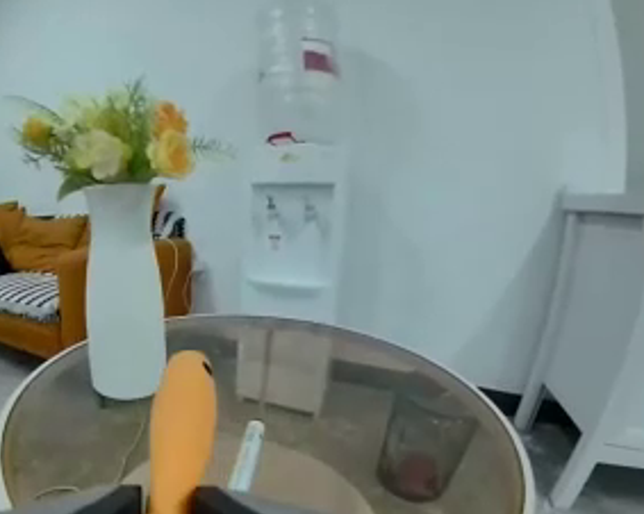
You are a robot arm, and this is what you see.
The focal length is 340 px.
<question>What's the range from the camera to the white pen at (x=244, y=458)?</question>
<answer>0.255 metres</answer>
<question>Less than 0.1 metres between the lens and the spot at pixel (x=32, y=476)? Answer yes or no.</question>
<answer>no</answer>
